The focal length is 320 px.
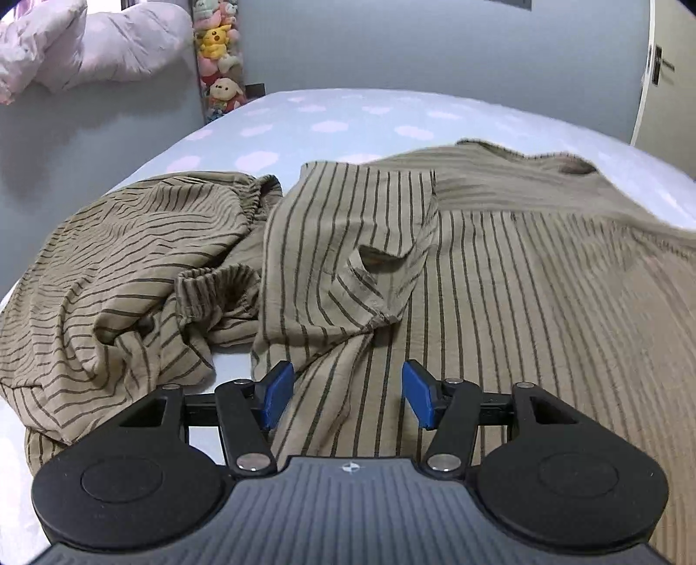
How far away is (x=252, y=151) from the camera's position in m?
0.460

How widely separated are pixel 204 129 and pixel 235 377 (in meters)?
0.645

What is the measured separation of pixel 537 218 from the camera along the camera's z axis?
290mm

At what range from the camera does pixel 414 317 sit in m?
0.218

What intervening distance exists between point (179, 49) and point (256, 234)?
4.849 feet

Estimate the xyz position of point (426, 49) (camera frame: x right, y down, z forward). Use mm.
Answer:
(385, -1200, 1255)

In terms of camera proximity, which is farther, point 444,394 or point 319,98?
point 319,98

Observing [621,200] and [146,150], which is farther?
[146,150]

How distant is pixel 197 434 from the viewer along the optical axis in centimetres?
15.8

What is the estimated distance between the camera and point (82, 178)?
0.876 meters

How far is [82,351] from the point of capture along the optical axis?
0.504 feet

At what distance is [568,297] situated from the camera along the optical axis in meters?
0.226

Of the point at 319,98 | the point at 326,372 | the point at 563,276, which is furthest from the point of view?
the point at 319,98

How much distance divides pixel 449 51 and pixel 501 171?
1.402 metres

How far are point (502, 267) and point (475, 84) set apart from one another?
156.8cm

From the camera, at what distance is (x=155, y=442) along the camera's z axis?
0.059 meters

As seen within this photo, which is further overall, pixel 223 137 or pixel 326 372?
pixel 223 137

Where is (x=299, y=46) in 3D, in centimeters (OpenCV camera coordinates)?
(-26.9, -129.7, 135.5)

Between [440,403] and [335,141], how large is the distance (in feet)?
1.526

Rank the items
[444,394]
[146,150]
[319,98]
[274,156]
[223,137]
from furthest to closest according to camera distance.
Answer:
[146,150] → [319,98] → [223,137] → [274,156] → [444,394]

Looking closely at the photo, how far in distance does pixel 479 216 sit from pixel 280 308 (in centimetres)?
21.8

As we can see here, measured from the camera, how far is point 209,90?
1407 mm

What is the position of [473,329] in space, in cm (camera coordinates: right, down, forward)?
(8.4, 2.7, 20.9)
